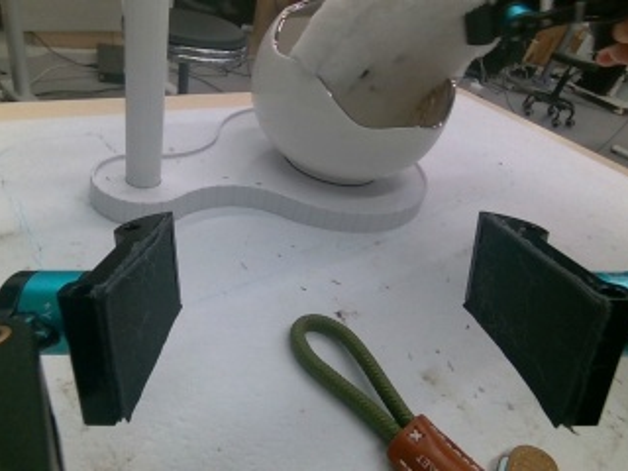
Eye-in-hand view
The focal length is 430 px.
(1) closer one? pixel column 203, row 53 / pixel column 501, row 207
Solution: Pixel column 501, row 207, I think.
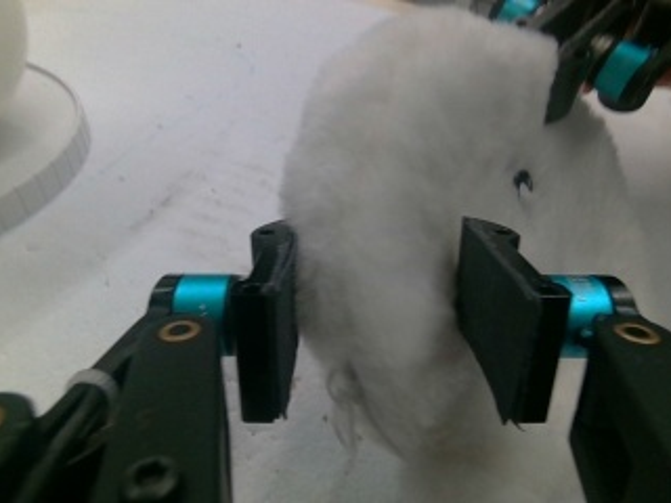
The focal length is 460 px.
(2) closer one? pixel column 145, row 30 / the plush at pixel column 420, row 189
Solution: The plush at pixel column 420, row 189, I think.
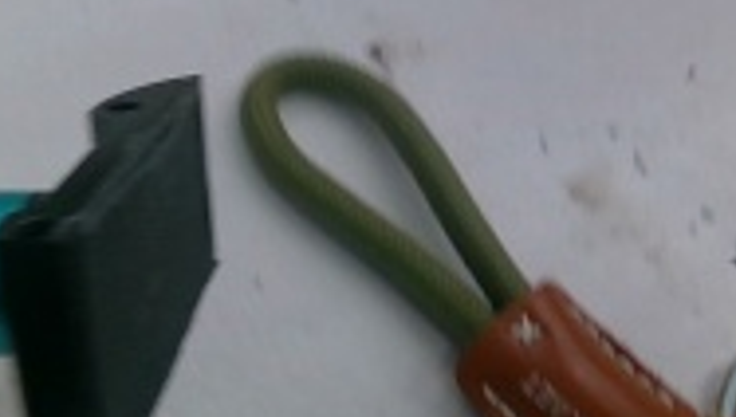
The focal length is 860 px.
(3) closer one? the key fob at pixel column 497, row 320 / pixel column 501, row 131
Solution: The key fob at pixel column 497, row 320, I think.
